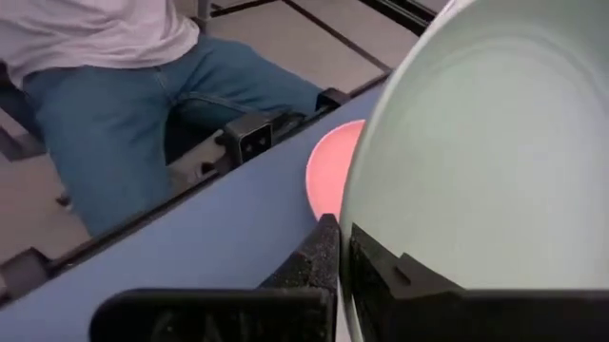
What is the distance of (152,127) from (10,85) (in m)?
0.323

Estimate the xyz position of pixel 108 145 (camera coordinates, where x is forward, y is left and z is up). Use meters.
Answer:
(0.524, 0.338, 0.048)

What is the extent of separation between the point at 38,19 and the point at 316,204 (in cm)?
61.9

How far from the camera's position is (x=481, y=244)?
0.145 metres

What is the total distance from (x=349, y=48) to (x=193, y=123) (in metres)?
1.677

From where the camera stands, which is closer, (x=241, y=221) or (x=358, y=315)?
(x=358, y=315)

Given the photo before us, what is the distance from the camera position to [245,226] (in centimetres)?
30.1

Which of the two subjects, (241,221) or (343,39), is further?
(343,39)

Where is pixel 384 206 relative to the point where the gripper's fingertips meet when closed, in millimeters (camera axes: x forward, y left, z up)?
(16, -21, 5)

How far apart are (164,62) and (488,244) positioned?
669 millimetres

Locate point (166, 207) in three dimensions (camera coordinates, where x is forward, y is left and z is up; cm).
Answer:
(30.7, 13.9, -3.4)

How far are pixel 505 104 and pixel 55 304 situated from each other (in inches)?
13.24

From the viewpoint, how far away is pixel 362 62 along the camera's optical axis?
201.7 cm

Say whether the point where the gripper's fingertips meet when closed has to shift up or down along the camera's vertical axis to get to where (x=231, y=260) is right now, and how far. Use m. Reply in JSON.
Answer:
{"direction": "down", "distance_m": 0.061}

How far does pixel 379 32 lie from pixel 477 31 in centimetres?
237.1

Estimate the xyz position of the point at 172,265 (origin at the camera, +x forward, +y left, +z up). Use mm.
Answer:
(271, 118, -82)

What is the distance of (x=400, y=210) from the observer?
12.8 cm

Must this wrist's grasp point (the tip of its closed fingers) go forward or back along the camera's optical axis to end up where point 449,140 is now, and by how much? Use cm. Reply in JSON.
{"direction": "forward", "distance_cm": 2.3}

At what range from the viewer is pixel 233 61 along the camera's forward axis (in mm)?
653

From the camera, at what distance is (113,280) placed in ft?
0.847

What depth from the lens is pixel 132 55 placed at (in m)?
0.595

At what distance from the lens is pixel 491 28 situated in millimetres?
127

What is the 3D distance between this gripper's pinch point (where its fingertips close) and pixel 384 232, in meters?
0.027

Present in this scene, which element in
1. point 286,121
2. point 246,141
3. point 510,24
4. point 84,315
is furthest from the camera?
point 286,121

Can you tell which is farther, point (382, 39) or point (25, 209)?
point (382, 39)

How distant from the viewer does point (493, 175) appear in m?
0.142

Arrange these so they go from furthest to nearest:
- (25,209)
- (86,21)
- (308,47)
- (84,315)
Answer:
(308,47)
(25,209)
(86,21)
(84,315)
